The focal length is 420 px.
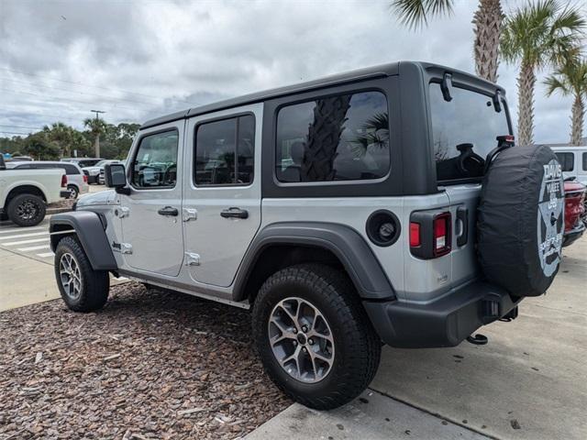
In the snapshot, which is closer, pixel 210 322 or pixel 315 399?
pixel 315 399

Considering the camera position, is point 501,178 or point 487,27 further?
point 487,27

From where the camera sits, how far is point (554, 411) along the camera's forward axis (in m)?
2.50

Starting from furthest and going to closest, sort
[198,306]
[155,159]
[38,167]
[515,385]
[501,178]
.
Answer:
[38,167] → [198,306] → [155,159] → [515,385] → [501,178]

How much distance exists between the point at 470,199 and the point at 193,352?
7.71 ft

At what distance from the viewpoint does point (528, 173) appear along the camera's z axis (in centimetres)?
224

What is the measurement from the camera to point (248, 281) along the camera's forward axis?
286 cm

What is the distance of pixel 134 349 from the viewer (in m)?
3.42

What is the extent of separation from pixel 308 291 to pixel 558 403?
171 centimetres

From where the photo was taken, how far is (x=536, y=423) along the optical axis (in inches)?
94.0

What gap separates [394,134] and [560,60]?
11847 mm

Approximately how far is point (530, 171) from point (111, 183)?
322cm

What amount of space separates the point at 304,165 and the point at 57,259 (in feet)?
10.9

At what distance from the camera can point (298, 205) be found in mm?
2539

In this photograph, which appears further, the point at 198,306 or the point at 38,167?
the point at 38,167

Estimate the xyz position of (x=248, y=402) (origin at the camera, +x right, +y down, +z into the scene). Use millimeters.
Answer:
(-286, 1151, 2641)

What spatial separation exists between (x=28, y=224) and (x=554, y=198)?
40.2 feet

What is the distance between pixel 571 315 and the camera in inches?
161

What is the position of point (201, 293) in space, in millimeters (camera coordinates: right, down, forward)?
(-720, 576, 3277)

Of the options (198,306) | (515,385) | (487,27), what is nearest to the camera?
(515,385)

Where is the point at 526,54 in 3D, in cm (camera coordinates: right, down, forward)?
(567, -404, 1023)

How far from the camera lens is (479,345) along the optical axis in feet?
11.0

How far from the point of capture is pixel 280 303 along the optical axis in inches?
101
